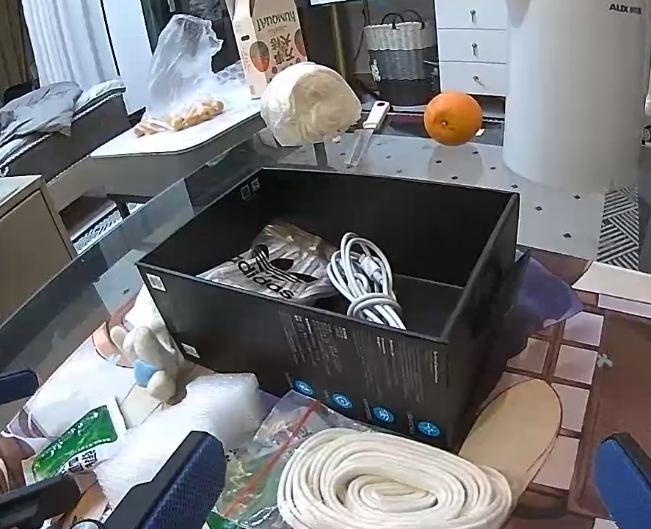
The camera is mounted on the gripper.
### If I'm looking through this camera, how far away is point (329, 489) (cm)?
15.5 centimetres.

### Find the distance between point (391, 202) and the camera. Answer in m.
0.267 metres.

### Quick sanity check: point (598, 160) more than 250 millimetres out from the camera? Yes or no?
Yes.

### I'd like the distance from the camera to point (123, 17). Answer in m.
2.699 metres.

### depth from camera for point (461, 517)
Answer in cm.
14.2 centimetres.

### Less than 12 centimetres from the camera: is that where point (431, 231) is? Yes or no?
No.

